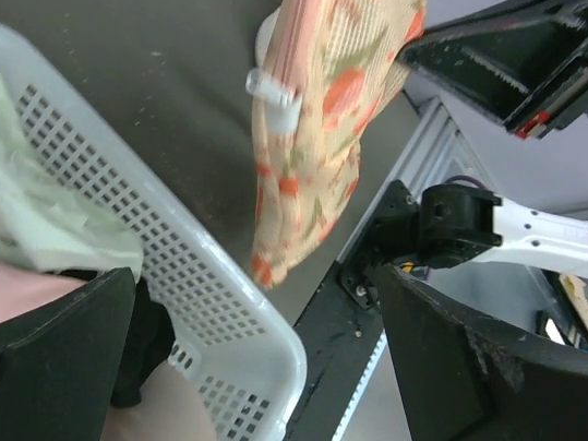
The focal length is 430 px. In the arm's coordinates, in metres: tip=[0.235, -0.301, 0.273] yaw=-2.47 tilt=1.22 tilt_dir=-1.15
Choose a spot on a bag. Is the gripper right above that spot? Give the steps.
Bag: pixel (328, 75)
Going straight down, the gripper lands at: (88, 314)
Gap right in the image ≈ 0.042 m
Gap up in the image ≈ 0.097 m
Image right, in the arm's axes = (cos(yaw), sin(yaw)) = (cos(-2.47), sin(-2.47)) = (-0.783, -0.622)
Image up, in the arm's axes = (-sin(yaw), cos(yaw)) = (0.622, -0.783)
Move = gap right × image right + gap up × image up = 0.042 × (-0.783, -0.622) + 0.097 × (0.622, -0.783) = (0.027, -0.102) m
New position = tip + move = (0.235, -0.301) + (0.027, -0.102) = (0.262, -0.403) m
Length of the move = √(0.027² + (-0.102)²) = 0.106 m
Lined up (within 0.02 m)? 0.106 ≥ 0.02, so no
